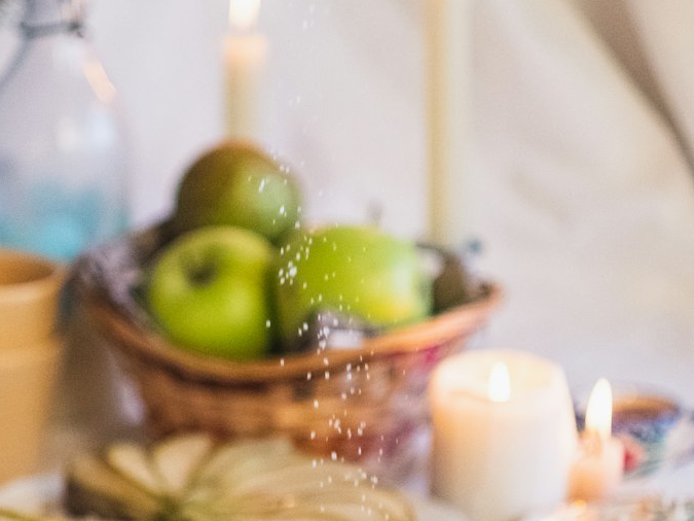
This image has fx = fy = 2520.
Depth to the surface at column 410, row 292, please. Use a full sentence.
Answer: Looking through the camera, the surface at column 410, row 292 is about 1.45 m away.
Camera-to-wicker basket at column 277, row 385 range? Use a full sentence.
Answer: The distance between the lens and the wicker basket at column 277, row 385 is 1.40 m.
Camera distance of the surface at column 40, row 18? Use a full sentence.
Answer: Relative to the camera, the surface at column 40, row 18 sits at a depth of 1.59 m.
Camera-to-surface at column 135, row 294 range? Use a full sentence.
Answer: The surface at column 135, row 294 lies at roughly 1.51 m from the camera.
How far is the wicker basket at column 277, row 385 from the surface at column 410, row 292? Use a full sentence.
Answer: The straight-line distance between the wicker basket at column 277, row 385 and the surface at column 410, row 292 is 0.11 m.
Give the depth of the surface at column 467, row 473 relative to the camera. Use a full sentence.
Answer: From the lens, the surface at column 467, row 473 is about 1.41 m away.
